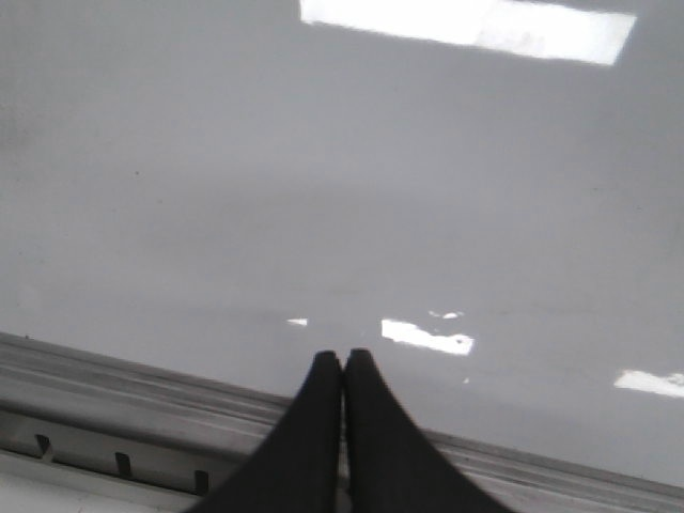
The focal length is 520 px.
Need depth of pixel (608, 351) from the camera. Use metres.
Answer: 0.163 m or so.
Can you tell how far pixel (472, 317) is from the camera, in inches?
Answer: The camera is 6.5 in from pixel (472, 317).
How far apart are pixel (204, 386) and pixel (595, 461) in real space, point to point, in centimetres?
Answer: Close to 12.1 cm.
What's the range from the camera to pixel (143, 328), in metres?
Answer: Roughly 0.164 m.
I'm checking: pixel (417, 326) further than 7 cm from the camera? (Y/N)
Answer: Y
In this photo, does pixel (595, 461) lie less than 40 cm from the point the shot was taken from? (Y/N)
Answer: Y
